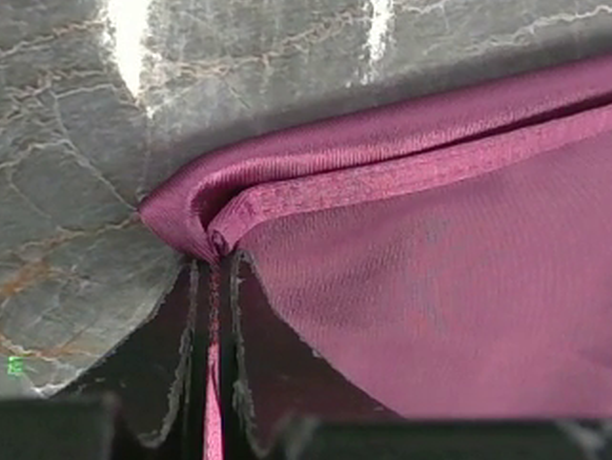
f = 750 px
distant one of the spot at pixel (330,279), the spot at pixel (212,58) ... spot at pixel (330,279)
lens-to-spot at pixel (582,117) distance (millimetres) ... 168
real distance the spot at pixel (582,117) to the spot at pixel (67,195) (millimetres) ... 111
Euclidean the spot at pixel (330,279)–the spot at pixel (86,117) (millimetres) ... 66
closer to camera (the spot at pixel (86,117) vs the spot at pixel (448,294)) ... spot at pixel (86,117)
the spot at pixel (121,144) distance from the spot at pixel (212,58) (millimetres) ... 22
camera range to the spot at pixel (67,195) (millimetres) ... 131
